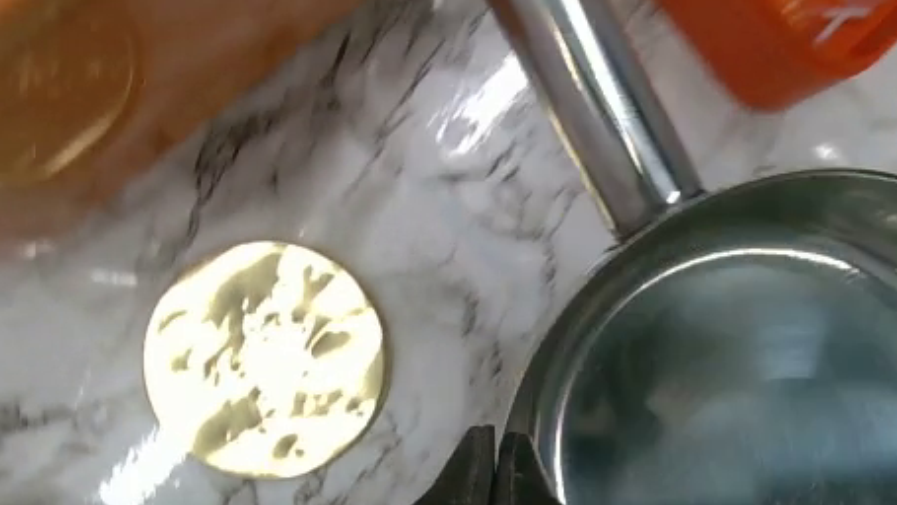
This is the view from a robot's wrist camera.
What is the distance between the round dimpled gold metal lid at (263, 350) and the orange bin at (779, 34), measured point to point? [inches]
7.9 in
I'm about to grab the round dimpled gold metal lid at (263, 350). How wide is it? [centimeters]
8.3 cm
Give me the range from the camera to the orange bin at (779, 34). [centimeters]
24.6 cm
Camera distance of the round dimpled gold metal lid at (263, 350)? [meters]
0.268 m
